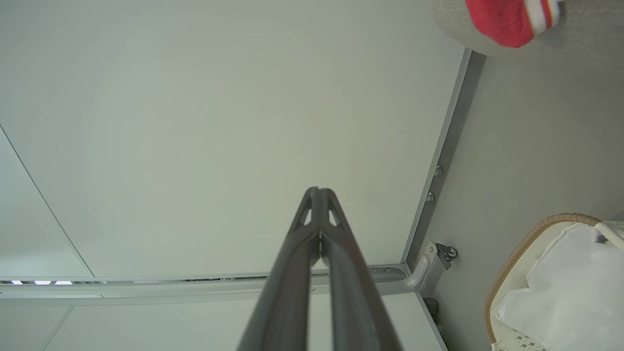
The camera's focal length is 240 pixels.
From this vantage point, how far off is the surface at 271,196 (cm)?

73.0 centimeters

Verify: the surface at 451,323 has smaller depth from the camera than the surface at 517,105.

no

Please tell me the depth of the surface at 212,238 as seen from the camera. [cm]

77.9 centimeters

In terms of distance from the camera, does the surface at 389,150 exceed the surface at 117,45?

yes

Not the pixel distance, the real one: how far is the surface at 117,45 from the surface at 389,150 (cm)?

70.6 centimeters

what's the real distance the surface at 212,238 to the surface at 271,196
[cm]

25.3 centimeters

